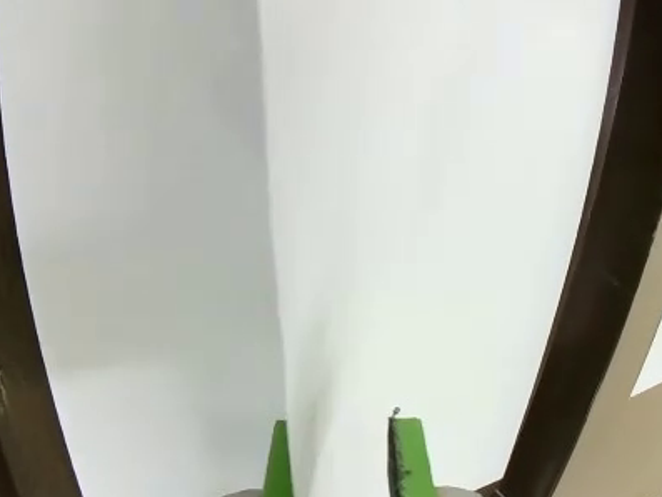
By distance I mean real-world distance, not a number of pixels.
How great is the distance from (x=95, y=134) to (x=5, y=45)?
1.38 inches

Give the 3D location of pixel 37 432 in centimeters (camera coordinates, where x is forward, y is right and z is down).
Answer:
(18.2, -10.0, 6.2)

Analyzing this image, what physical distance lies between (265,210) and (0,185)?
8.0 centimetres

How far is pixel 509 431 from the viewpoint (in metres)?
0.307

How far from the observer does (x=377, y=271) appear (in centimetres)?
21.5

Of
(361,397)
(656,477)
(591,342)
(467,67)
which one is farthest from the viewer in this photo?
(656,477)

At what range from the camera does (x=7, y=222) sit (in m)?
0.150

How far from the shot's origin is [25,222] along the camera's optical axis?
0.502ft

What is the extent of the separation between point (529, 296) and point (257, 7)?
17.6 cm

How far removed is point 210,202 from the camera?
0.176m

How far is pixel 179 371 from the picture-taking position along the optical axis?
0.197 metres

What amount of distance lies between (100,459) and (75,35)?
0.145 m

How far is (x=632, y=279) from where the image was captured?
0.255 m

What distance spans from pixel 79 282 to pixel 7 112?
55 millimetres

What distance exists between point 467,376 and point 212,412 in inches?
4.74

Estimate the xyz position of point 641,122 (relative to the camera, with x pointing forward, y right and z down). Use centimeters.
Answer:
(23.1, 13.3, -5.5)

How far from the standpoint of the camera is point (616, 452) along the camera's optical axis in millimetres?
411

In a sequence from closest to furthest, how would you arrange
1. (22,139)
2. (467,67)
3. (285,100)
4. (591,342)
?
(22,139), (285,100), (467,67), (591,342)

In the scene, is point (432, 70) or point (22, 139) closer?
point (22, 139)

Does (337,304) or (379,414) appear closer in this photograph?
(337,304)

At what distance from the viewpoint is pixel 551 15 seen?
0.200 m

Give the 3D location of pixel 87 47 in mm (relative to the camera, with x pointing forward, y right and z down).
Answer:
(141, -63, -52)

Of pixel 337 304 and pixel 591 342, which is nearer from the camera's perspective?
pixel 337 304
